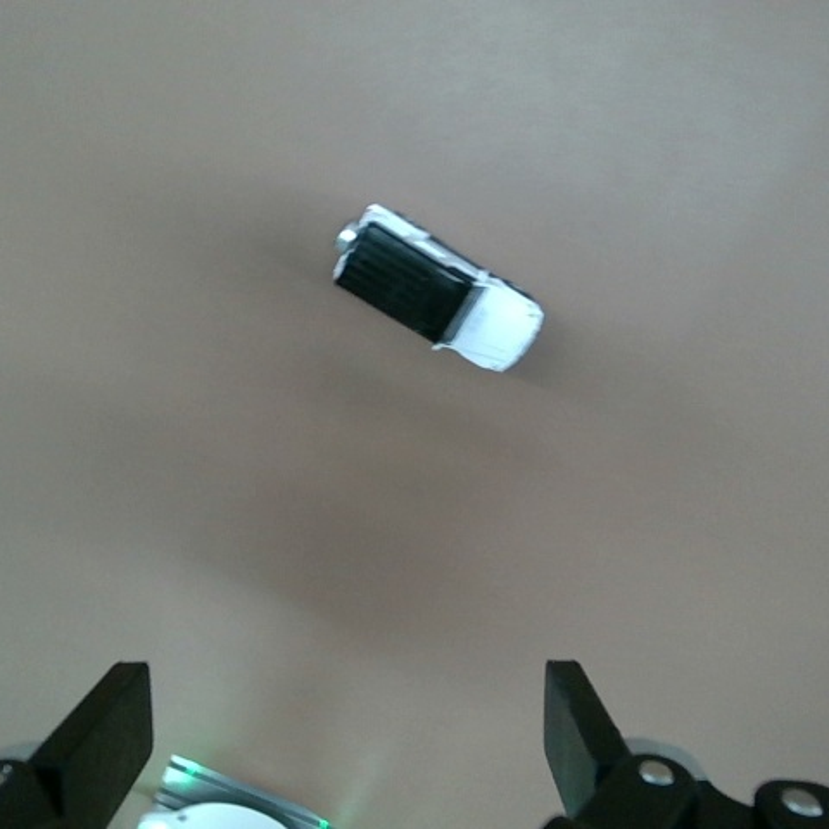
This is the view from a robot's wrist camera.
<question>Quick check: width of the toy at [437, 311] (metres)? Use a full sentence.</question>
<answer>A gripper closing on the toy at [437, 311] needs an opening of about 0.051 metres.</answer>
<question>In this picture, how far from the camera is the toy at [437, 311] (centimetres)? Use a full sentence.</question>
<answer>From where the picture was taken, the toy at [437, 311] is about 38.8 centimetres away.</answer>
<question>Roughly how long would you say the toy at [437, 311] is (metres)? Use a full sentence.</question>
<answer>In the real world, the longest dimension of the toy at [437, 311] is about 0.130 metres.</answer>
